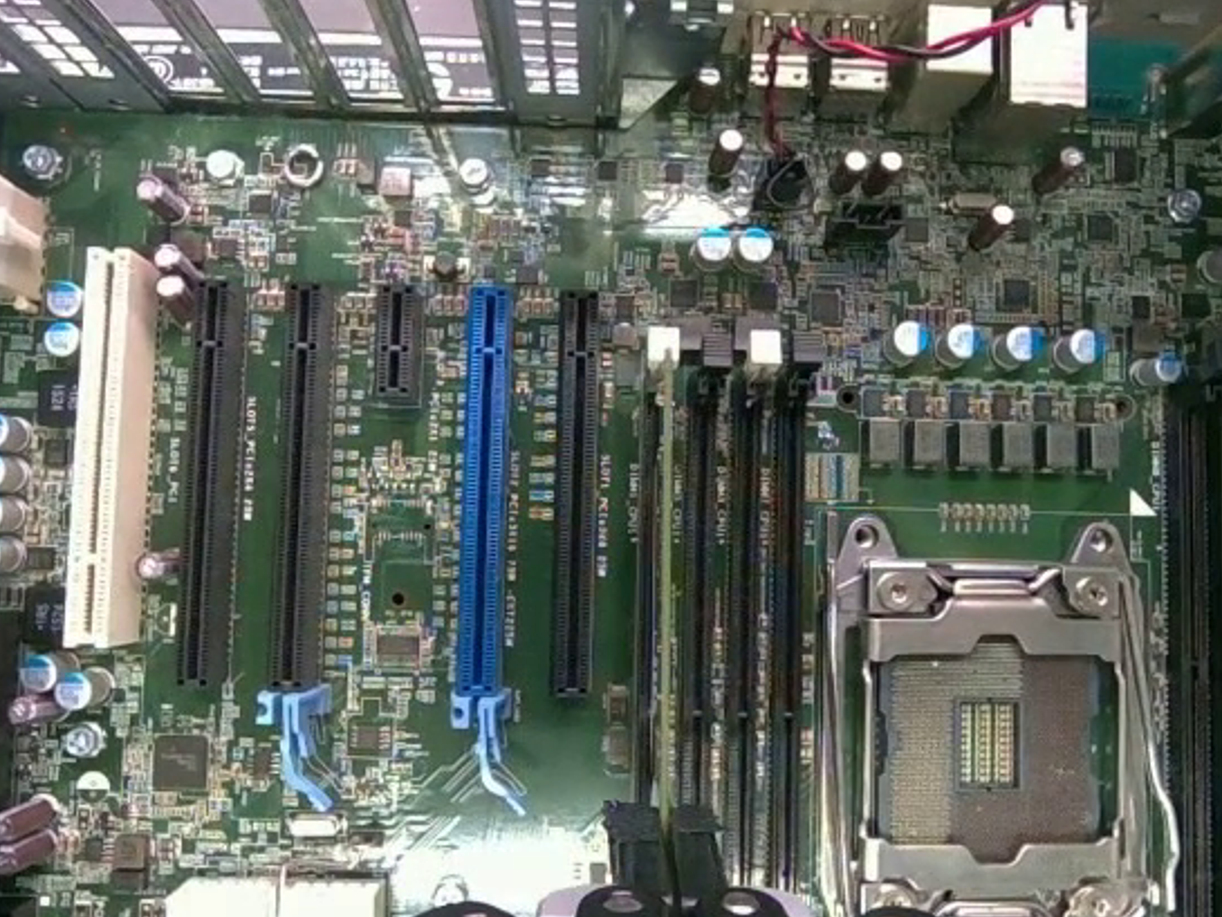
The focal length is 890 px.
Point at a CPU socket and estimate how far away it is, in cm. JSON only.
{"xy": [992, 779], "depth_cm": 20.0}
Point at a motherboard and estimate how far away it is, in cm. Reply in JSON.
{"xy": [494, 483], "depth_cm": 19.8}
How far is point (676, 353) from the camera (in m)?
0.189
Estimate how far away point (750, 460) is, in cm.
20.4
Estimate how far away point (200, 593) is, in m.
0.195
